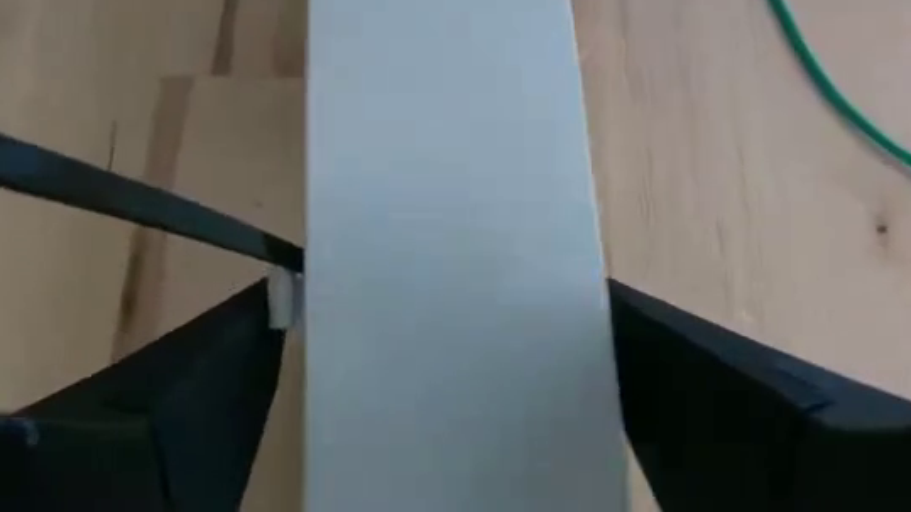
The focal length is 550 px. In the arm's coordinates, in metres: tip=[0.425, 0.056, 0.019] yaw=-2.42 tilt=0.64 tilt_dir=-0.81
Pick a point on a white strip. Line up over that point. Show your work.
White strip: at (462, 392)
Where the gripper would land: (441, 303)
Offset right in the image: about 0.002 m
Offset up in the image: about -0.016 m
Image right, in the arm's axes = (cos(yaw), sin(yaw)) = (cos(-2.42), sin(-2.42)) = (-0.751, -0.661)
Image up, in the arm's axes = (-sin(yaw), cos(yaw)) = (0.661, -0.751)
Move = offset right * image right + offset up * image up = 0.002 * (-0.751, -0.661) + (-0.016) * (0.661, -0.751) = (-0.012, 0.011) m
Goal = tip + move = (0.425, 0.056) + (-0.012, 0.011) = (0.413, 0.067) m
Distance to move = sqrt((-0.012)^2 + 0.011^2) = 0.016 m
Lined up before moving (within 0.02 m)? 0.016 < 0.02, so yes
